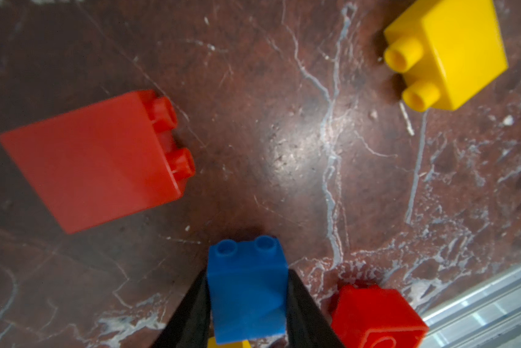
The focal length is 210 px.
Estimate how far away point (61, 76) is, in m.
0.064
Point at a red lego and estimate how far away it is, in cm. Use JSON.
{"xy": [96, 159], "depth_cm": 5.9}
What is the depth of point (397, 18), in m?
0.070
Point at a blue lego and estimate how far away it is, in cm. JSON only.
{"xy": [246, 294], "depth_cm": 8.2}
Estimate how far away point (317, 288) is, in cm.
11.0
